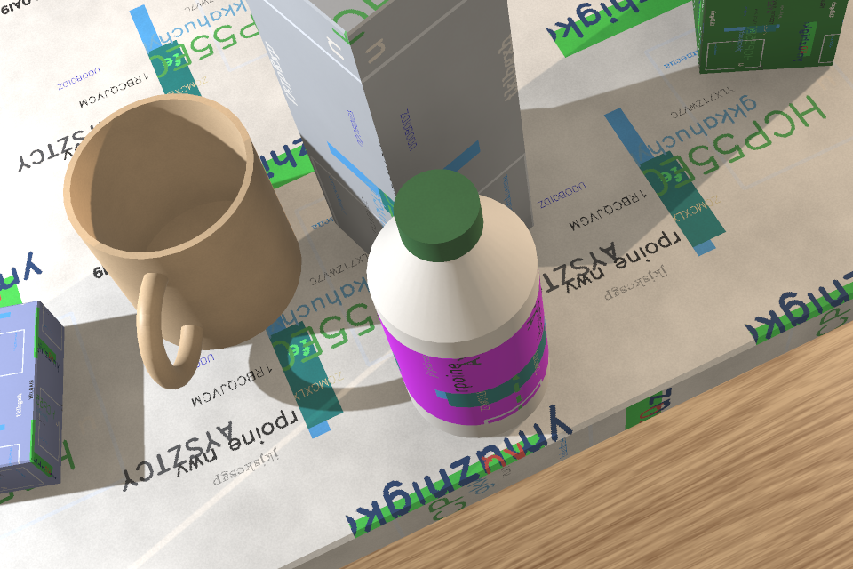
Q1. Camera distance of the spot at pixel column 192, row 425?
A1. 540 millimeters

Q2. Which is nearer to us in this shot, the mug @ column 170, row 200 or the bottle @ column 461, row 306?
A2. the bottle

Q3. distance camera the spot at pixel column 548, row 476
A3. 1442 millimeters

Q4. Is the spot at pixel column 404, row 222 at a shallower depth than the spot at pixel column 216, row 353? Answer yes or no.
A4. yes

